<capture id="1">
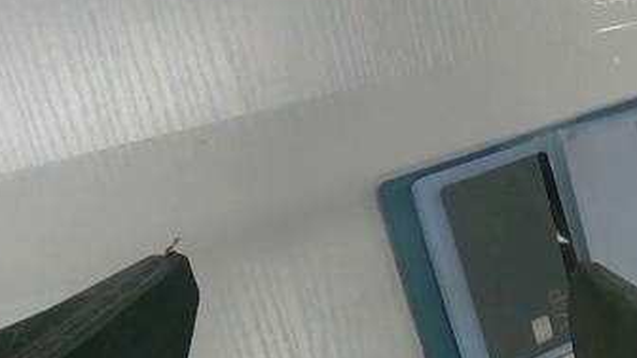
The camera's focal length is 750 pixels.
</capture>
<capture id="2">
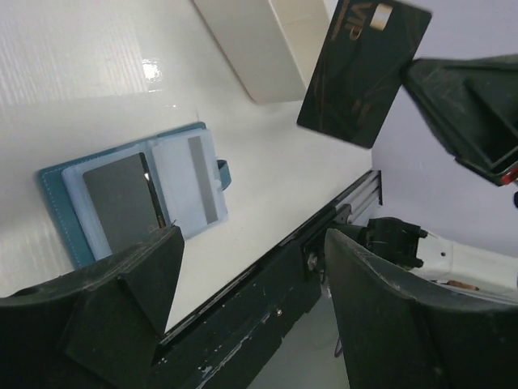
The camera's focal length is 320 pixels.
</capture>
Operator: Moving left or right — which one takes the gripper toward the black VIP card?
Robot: right
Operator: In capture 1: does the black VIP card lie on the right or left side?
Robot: right
